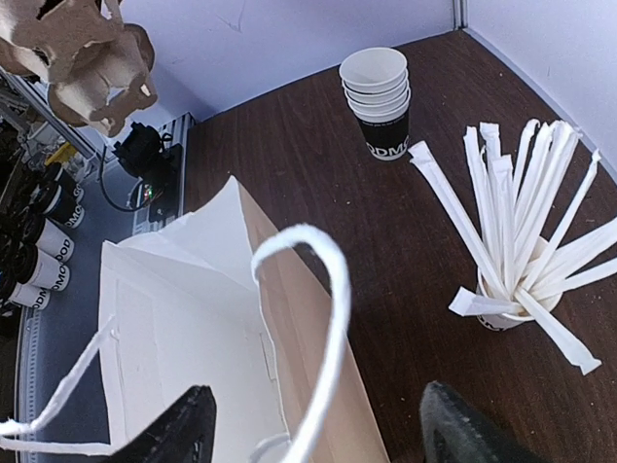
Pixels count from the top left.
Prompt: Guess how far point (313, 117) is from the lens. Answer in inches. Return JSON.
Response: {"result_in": 23.6}

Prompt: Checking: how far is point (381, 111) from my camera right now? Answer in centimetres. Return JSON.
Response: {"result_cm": 40.1}

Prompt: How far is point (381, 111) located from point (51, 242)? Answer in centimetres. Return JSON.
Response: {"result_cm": 71.9}

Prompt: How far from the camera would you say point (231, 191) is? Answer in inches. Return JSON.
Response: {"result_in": 6.8}

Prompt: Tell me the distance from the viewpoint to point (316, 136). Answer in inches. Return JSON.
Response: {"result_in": 22.5}

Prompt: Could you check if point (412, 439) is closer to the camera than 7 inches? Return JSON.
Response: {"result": false}

